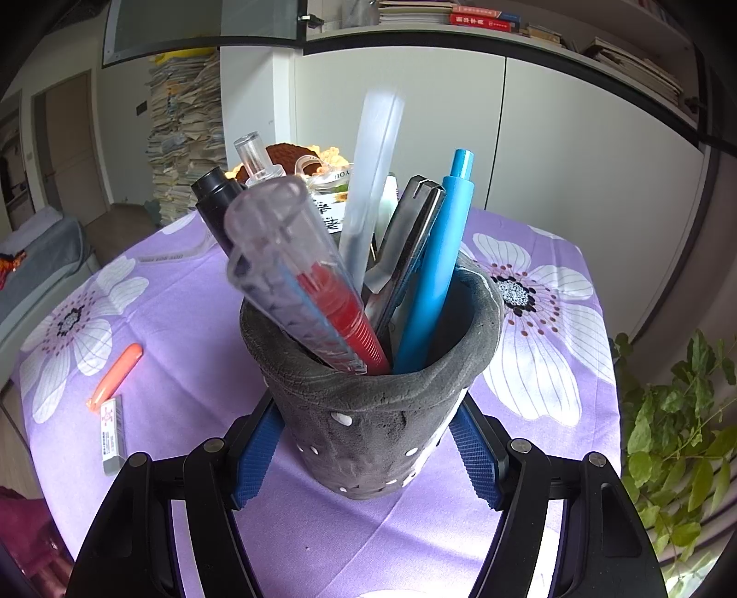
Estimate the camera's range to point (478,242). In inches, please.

12.2

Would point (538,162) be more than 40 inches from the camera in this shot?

No.

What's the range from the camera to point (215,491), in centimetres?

5.5

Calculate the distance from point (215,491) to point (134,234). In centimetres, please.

242.1

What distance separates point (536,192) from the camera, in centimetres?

49.4

